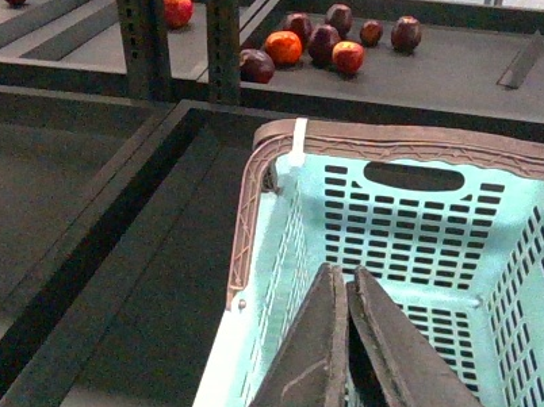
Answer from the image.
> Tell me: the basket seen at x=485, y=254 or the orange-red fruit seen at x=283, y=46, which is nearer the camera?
Looks like the basket.
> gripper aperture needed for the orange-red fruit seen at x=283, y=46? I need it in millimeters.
84 mm
